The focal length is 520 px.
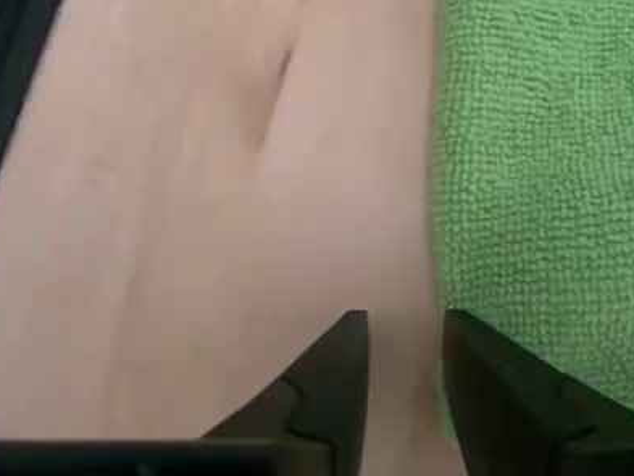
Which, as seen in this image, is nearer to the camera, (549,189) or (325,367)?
(325,367)

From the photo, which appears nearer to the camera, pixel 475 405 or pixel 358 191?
pixel 475 405

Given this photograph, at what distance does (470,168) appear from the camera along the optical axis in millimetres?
120

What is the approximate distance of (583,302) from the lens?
0.368 ft

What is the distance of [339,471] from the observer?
0.064 metres

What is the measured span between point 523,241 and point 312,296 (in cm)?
5.0

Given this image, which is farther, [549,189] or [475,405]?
[549,189]

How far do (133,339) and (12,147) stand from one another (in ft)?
0.173

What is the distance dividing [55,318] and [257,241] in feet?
0.154

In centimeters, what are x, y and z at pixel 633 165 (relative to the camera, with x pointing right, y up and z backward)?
(7.4, 1.7, -11.6)

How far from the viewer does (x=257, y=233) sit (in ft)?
0.388

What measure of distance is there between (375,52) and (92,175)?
7.1cm

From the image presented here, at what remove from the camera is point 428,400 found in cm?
11.1

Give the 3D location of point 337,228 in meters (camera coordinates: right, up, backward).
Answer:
(0.005, 0.002, -0.117)

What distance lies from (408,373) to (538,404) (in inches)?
1.94

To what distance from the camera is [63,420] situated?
11.6 centimetres

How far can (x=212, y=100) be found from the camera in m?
0.123

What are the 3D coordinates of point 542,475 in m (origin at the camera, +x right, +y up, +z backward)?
(0.028, -0.029, -0.061)

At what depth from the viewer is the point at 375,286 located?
0.115 meters

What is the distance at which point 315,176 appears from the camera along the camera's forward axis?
0.391 feet
